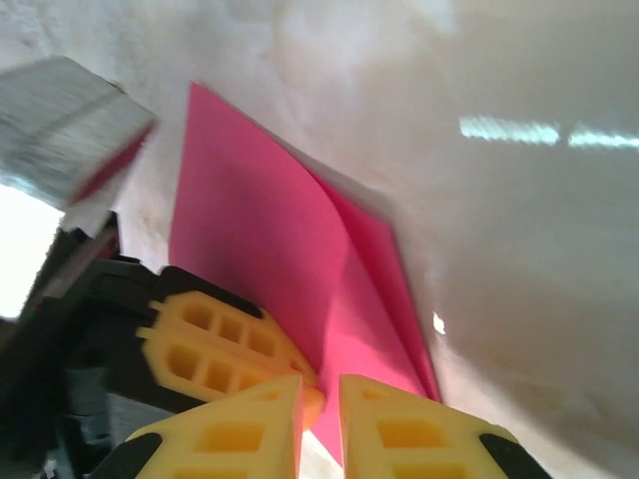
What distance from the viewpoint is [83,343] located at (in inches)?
4.00

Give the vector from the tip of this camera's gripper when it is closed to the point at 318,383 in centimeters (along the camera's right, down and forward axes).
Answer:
(-0.1, 1.3, 4.1)

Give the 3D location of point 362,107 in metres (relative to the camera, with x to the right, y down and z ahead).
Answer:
(0.010, -0.033, 0.095)

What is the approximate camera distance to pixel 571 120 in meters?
0.066

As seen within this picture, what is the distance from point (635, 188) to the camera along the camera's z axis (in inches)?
2.44

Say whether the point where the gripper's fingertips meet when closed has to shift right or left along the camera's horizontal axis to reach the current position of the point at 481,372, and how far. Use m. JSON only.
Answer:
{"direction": "right", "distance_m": 0.037}

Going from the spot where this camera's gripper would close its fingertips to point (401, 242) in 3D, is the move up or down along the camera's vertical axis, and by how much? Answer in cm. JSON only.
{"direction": "up", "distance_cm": 3.6}

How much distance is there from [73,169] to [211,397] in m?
0.069

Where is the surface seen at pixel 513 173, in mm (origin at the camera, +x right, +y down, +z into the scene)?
(37, -13, 74)

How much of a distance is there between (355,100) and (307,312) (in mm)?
69

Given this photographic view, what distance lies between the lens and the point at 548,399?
3.15 inches

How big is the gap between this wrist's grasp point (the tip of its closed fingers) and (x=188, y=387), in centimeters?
3.7

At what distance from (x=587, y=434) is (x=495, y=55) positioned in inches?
2.96

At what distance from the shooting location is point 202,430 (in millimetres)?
66

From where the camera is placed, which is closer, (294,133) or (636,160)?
(636,160)

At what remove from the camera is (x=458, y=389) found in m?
0.095

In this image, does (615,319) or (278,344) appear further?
(278,344)

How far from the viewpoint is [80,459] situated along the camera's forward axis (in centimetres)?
10.3

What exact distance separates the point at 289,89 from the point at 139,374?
87mm

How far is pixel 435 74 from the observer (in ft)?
0.263

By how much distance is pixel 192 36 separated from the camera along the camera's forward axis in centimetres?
13.8

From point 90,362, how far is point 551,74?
0.394ft

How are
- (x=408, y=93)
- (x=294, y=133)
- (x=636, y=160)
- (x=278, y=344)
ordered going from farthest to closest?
(x=278, y=344) > (x=294, y=133) > (x=408, y=93) > (x=636, y=160)

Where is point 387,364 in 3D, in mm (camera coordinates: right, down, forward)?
(19, 34, 109)

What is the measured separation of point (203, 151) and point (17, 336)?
86 mm

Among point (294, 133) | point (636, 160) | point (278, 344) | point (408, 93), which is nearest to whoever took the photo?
point (636, 160)

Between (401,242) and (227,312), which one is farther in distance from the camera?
(227,312)
